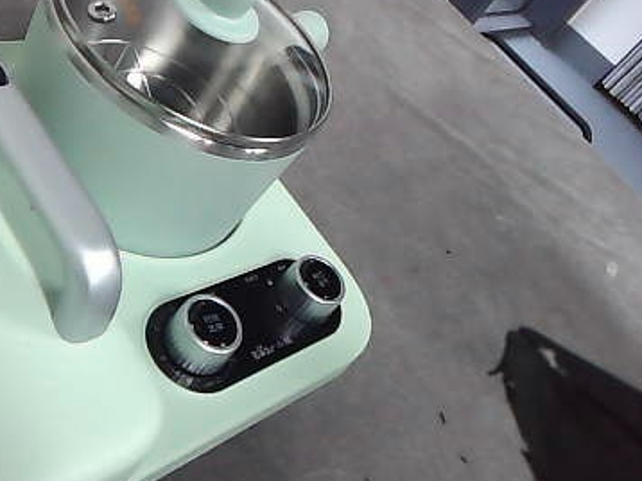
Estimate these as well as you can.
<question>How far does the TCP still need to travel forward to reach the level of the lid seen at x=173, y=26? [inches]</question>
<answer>Something like 12.0 in.</answer>
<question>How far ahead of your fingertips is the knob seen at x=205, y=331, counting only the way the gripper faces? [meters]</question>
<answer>0.233 m from the fingertips.</answer>
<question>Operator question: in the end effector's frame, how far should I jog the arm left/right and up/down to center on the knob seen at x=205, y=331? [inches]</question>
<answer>Go 0.2 in to the left and 5.6 in down.</answer>
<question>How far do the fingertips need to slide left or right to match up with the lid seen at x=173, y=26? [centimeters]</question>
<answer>From here, 2.3 cm to the left.</answer>
